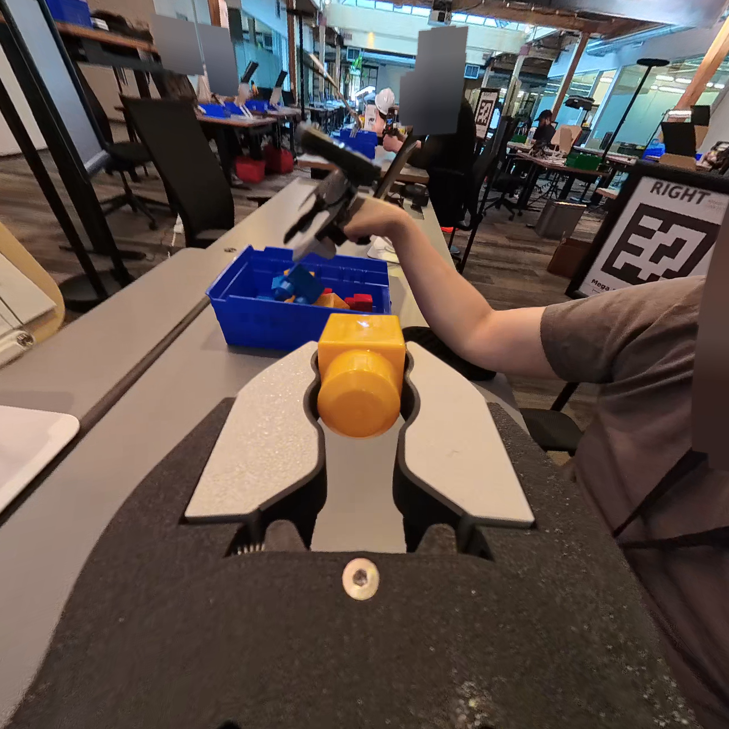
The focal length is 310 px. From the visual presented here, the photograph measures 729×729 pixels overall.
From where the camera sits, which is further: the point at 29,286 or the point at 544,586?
the point at 29,286

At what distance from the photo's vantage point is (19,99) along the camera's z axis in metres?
3.586

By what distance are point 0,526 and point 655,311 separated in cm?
70.1

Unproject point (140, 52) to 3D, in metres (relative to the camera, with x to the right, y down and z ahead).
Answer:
(-1.487, -2.072, 2.029)

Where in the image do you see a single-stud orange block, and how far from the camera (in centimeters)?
(361, 374), 9.4 centimeters

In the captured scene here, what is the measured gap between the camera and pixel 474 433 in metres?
0.083

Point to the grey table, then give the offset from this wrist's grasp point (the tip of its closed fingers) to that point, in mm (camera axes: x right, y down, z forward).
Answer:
(130, 394), offset (-320, 49, 274)

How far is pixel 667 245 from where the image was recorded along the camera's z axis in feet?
2.035

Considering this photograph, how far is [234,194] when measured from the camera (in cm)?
384.6

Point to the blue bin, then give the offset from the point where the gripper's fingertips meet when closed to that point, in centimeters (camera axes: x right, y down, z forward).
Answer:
[272, 319], offset (-14.3, -6.2, 33.4)

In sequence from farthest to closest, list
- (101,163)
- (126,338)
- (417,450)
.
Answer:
1. (101,163)
2. (126,338)
3. (417,450)

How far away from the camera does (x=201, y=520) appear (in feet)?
0.201

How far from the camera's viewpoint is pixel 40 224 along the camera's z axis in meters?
2.490

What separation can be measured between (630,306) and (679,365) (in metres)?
0.082

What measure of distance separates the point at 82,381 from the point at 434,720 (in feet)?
1.842

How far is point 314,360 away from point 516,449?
0.071 meters

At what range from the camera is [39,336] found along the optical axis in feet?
1.003

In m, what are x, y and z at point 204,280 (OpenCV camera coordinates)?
(-0.356, -0.188, 0.682)

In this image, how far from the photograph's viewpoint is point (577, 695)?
1.53 inches

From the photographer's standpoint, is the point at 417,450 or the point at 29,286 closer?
the point at 417,450
